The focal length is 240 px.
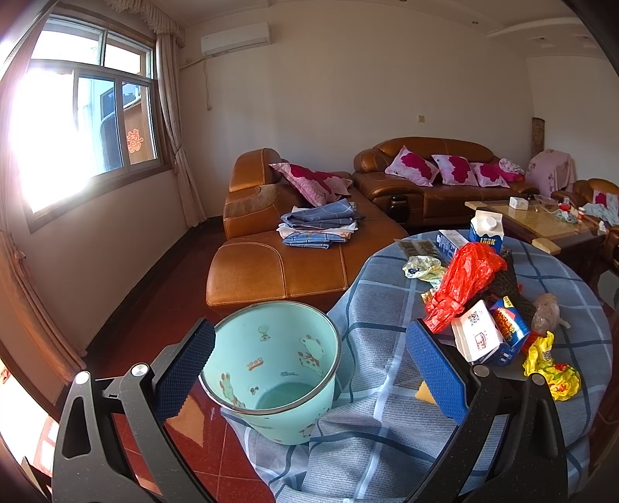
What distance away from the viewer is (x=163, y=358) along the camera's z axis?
0.074m

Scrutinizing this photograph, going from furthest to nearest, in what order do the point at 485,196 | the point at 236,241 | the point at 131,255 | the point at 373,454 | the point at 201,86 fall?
the point at 201,86, the point at 485,196, the point at 131,255, the point at 236,241, the point at 373,454

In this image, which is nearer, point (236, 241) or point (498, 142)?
point (236, 241)

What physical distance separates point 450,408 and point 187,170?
2766 mm

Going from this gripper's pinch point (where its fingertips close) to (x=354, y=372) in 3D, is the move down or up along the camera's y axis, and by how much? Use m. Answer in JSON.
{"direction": "down", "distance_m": 0.122}

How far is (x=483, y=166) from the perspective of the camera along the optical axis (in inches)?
80.58

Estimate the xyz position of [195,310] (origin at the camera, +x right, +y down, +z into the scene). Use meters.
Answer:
(-0.734, 0.361, 1.385)

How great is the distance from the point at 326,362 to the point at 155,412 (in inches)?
14.78

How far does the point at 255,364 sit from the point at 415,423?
1.110 feet

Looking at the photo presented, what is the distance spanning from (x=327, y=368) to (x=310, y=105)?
8.648 ft

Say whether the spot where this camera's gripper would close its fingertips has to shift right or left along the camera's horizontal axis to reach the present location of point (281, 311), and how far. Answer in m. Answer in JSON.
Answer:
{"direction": "left", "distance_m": 0.051}

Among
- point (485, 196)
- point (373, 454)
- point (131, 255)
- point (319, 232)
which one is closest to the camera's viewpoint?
point (373, 454)

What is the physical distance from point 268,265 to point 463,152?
261.6 cm

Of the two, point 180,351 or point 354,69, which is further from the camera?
point 354,69

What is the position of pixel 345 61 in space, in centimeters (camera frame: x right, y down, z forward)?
(39.7, -217.6, 203.1)

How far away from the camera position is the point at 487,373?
2.37 inches

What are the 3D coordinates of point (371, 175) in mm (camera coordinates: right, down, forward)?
(590, -761, 2161)

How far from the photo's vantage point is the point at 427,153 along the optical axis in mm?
2217

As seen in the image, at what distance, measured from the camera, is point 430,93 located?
216.9 cm

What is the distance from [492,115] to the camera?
86.35 inches

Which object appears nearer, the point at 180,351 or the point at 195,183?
the point at 180,351

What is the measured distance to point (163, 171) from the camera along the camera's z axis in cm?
196.2

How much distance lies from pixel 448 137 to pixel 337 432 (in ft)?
10.708

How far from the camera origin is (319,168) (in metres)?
2.606

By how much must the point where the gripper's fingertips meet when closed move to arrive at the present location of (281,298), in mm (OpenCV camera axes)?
(-114, 138, 803)

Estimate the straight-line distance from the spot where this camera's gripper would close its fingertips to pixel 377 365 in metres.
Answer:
0.181

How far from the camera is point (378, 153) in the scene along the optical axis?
90.47 inches
